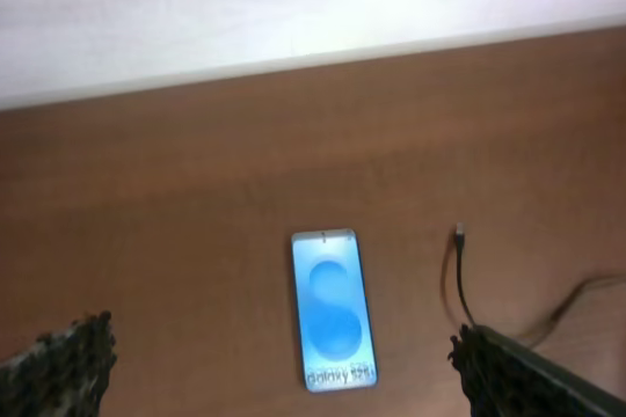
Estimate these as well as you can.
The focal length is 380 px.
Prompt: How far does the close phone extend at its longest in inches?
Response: approximately 6.4 inches

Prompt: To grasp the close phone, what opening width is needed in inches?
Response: approximately 2.9 inches

